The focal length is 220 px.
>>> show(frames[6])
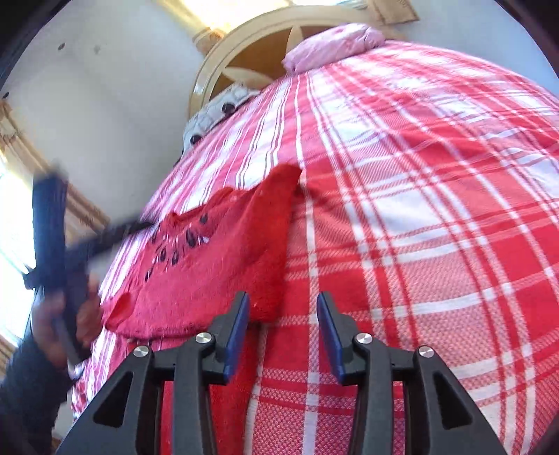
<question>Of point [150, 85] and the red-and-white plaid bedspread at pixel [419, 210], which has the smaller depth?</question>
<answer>the red-and-white plaid bedspread at pixel [419, 210]</answer>
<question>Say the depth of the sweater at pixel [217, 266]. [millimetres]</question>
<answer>roughly 204 mm</answer>
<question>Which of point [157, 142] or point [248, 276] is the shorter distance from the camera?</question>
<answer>point [248, 276]</answer>
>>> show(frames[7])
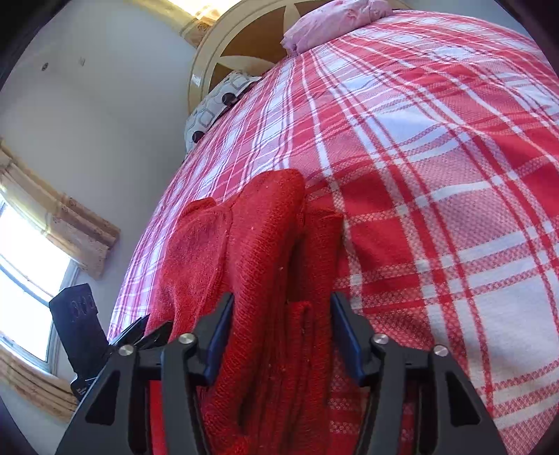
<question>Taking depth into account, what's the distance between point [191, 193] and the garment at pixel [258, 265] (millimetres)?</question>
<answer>roughly 408 mm</answer>
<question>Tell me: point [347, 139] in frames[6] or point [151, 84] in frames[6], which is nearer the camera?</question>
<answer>point [347, 139] in frames[6]</answer>
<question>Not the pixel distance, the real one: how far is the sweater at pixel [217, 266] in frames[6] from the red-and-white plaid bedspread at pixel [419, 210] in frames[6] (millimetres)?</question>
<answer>roughly 187 mm</answer>
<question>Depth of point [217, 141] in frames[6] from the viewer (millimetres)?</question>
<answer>roughly 754 mm</answer>
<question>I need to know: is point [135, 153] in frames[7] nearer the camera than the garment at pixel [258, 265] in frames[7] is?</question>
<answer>no</answer>
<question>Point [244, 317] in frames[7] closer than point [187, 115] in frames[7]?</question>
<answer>yes</answer>
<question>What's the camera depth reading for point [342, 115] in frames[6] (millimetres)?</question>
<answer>roughly 305 mm</answer>
